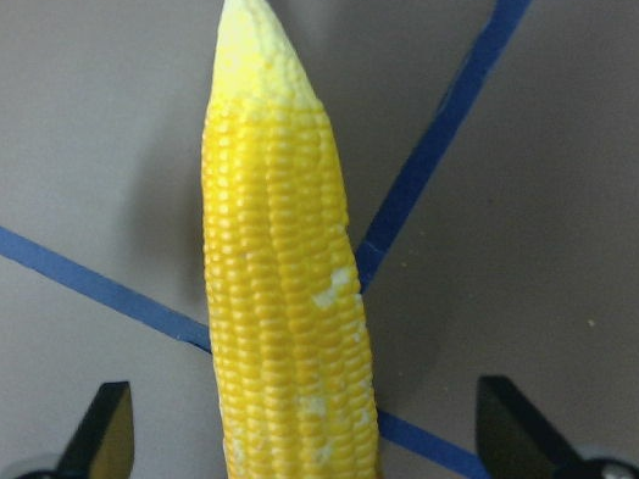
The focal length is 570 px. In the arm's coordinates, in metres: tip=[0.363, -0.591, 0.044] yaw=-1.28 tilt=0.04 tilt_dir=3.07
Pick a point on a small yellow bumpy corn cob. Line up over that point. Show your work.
Small yellow bumpy corn cob: at (289, 333)
Going straight down, the gripper lands at: (299, 391)
Gap right in the image ~ -0.003 m
Gap up in the image ~ 0.018 m
Image right, in the arm's axes = (cos(yaw), sin(yaw)) = (cos(-1.28), sin(-1.28)) = (0.287, -0.958)
Image up, in the arm's axes = (-sin(yaw), cos(yaw)) = (0.958, 0.287)
Move = gap right * image right + gap up * image up = -0.003 * (0.287, -0.958) + 0.018 * (0.958, 0.287) = (0.016, 0.008) m
Target = tip + move = (0.363, -0.591) + (0.016, 0.008) = (0.379, -0.583) m
Distance to move = sqrt(0.016**2 + 0.008**2) = 0.018 m
Lined up to begin with (within 0.02 m)? 0.018 < 0.02, so yes
